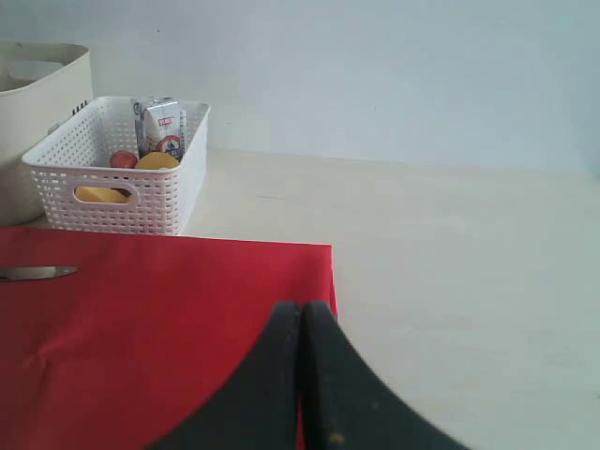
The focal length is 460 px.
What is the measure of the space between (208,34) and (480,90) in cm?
37.5

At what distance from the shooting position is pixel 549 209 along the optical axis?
23.33 inches

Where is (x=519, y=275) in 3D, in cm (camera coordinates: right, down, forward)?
(22.2, 6.9, 46.8)

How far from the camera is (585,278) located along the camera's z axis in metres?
0.47

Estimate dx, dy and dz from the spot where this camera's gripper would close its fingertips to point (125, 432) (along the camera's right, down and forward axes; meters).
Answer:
(-0.108, 0.109, 0.171)

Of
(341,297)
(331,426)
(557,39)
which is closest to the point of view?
(331,426)

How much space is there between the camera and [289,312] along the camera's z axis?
107 mm

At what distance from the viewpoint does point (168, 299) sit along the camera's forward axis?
1.288 ft

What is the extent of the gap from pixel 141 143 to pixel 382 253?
0.33 metres

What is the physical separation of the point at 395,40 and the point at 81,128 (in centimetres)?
40.7

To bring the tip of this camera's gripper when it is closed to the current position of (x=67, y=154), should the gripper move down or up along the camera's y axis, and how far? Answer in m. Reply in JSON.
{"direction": "up", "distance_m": 0.090}

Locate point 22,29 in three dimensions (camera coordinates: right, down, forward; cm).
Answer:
(-37.6, -24.1, 63.6)

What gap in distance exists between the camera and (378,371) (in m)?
0.35

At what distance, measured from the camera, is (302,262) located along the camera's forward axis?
17.39 inches

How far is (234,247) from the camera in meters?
0.46

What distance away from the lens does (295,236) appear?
50.8 centimetres

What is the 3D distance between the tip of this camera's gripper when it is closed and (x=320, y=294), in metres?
0.29

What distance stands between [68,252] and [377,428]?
438 mm

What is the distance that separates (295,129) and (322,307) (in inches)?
23.14

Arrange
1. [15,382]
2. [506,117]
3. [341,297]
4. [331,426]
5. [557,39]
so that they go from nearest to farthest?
[331,426] → [15,382] → [341,297] → [557,39] → [506,117]

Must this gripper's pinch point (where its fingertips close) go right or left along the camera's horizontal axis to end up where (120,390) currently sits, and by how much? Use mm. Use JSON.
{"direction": "left", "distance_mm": 121}

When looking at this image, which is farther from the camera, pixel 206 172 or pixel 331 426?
pixel 206 172

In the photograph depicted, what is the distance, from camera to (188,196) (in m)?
0.51

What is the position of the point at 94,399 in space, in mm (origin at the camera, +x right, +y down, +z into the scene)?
(-136, 128, 310)

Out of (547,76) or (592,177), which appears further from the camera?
(592,177)

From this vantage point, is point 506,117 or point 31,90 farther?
point 506,117

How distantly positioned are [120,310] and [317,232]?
0.734ft
